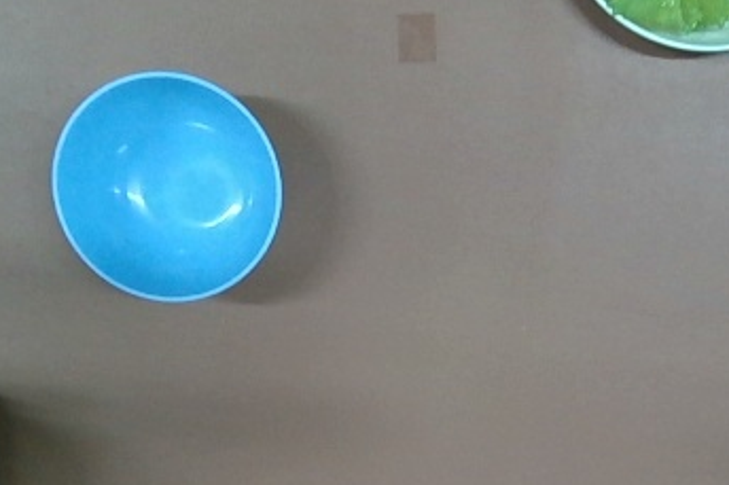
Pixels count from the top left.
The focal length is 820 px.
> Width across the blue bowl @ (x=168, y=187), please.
~13.4 cm
